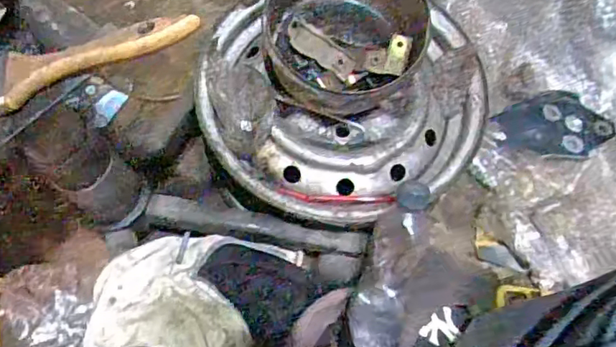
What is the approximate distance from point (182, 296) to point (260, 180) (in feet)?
0.519

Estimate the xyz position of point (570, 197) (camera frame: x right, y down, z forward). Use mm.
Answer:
(350, 32, 768)

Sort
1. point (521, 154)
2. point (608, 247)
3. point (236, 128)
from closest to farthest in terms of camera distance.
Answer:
point (236, 128) < point (608, 247) < point (521, 154)

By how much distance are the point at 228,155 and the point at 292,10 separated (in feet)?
0.660

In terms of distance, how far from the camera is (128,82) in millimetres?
823

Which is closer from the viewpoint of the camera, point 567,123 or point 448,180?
point 448,180

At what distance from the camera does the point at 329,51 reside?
0.667m

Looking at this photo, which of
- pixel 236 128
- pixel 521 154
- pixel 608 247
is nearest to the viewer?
pixel 236 128

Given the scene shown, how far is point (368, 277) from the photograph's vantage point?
64.0 cm

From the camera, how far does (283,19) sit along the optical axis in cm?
69.5

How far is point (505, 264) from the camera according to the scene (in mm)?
753

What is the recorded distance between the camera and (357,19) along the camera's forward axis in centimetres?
68.3

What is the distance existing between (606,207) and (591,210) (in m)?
0.017

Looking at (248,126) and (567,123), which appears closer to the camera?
(248,126)

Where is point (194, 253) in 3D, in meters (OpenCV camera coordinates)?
(-0.140, 0.098, 0.676)

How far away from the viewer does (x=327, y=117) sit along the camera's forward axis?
2.231 ft

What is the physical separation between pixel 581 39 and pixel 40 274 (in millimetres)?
846

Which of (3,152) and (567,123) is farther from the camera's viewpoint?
(567,123)

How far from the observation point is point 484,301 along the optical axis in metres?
0.729

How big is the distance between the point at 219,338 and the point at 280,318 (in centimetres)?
7.2

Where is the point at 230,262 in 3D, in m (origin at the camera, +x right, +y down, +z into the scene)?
(-0.094, 0.107, 0.665)

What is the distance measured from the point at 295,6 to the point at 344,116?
0.496 feet

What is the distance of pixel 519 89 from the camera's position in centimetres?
81.4
